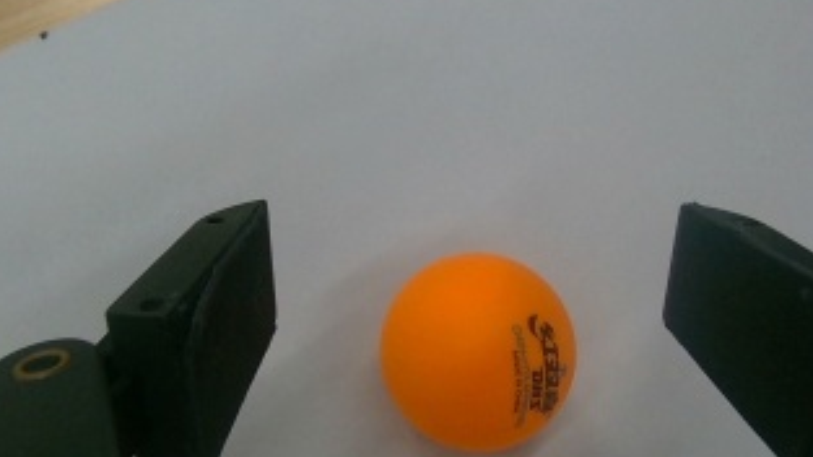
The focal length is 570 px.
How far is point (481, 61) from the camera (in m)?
0.18
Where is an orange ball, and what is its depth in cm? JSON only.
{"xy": [479, 351], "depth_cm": 10.3}
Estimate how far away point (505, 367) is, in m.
0.10
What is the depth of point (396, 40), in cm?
18.7
